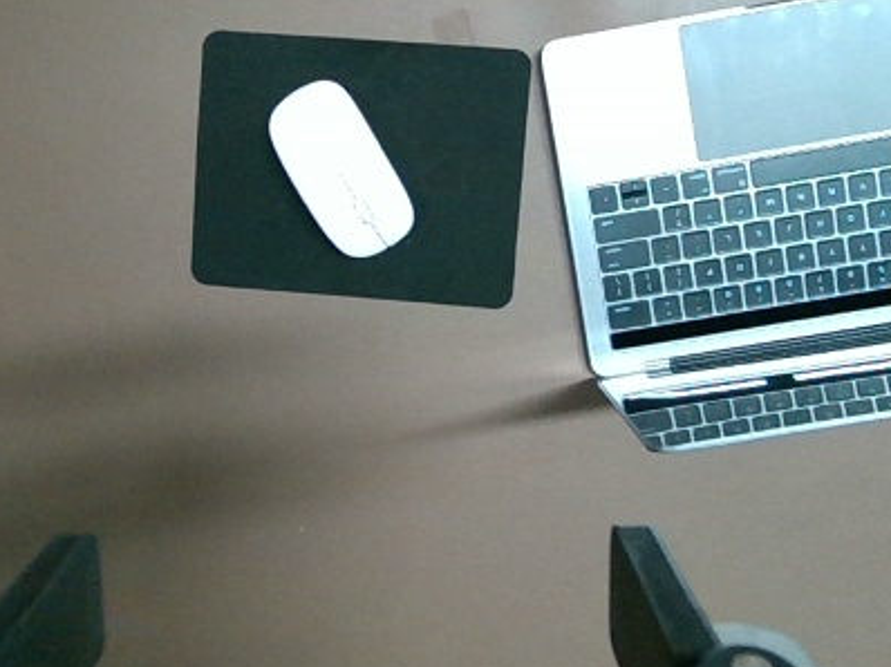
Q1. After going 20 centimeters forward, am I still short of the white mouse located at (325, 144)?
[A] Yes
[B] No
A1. A

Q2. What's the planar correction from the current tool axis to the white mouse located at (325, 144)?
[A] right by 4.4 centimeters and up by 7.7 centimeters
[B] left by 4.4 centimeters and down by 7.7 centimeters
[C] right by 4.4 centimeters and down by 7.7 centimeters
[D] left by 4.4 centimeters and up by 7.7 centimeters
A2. D

